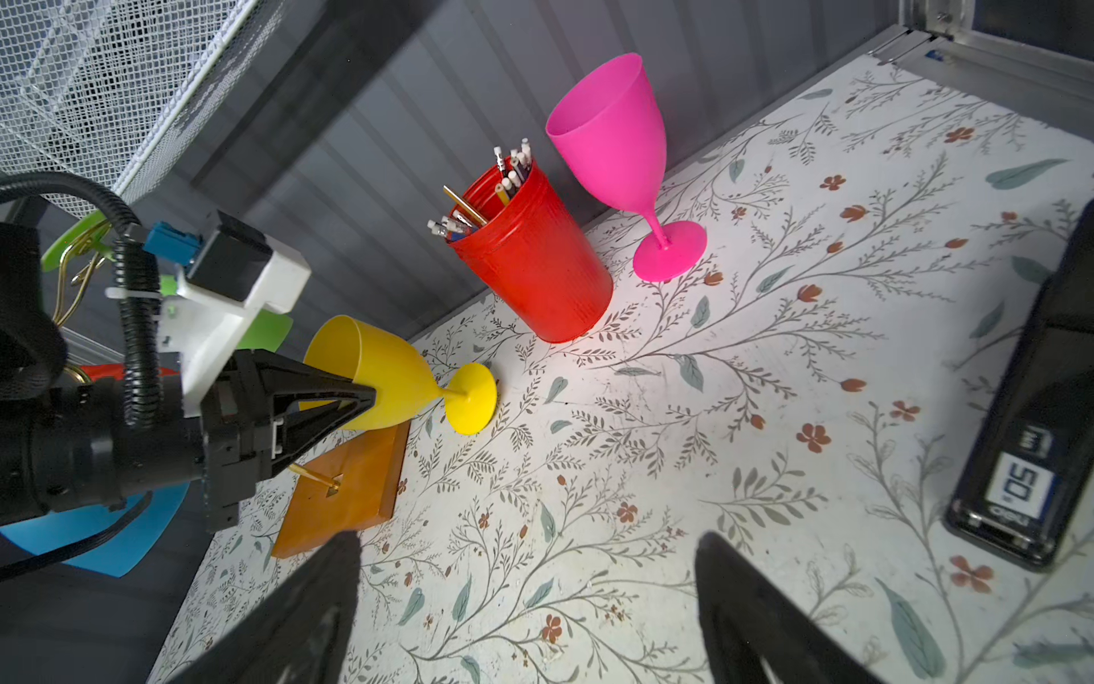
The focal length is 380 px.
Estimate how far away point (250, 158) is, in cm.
46.8
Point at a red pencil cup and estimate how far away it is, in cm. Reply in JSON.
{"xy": [530, 255], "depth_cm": 33.8}
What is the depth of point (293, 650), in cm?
6.9
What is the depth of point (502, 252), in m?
0.331
